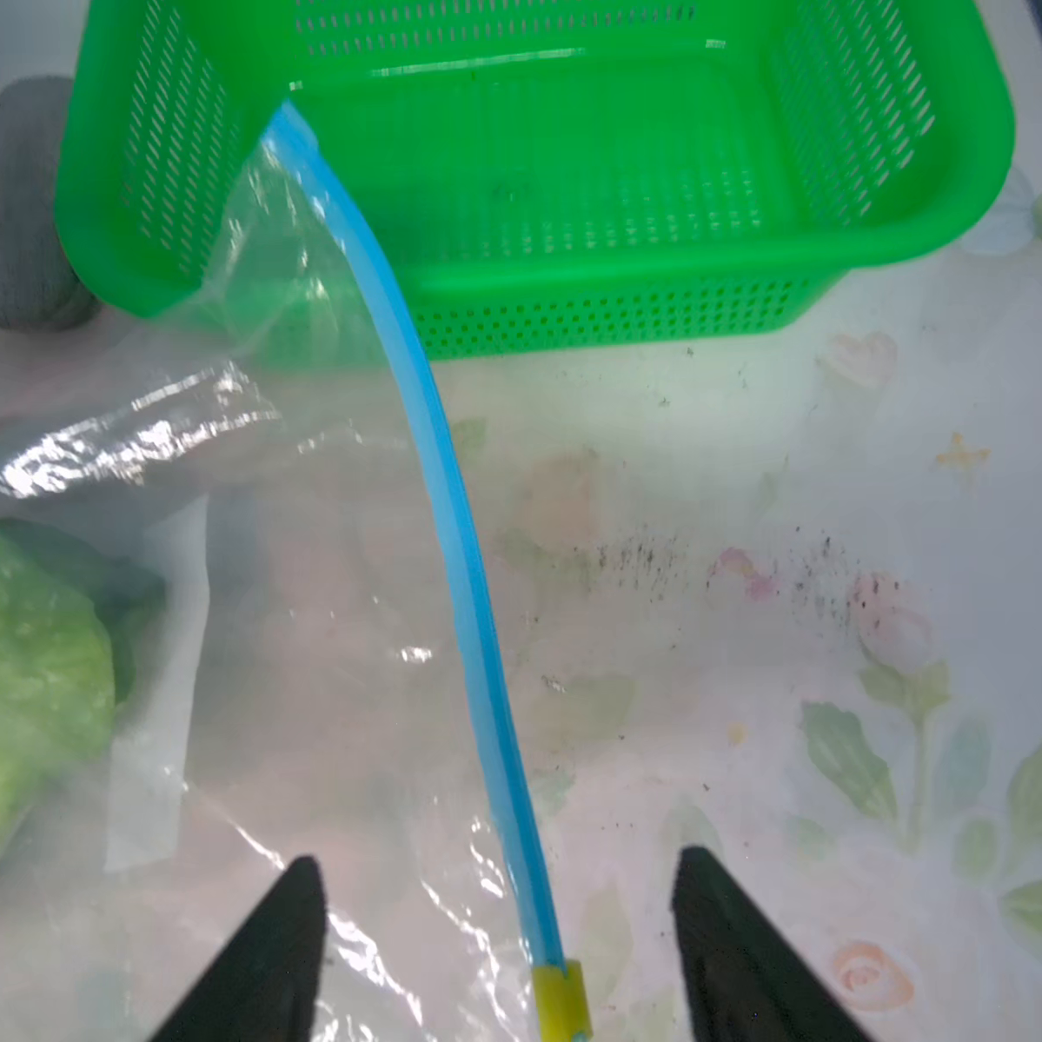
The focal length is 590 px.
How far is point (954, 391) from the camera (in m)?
0.298
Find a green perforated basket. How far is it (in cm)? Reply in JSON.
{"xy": [613, 170], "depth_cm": 34.5}
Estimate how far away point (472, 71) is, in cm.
36.7
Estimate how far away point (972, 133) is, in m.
0.214
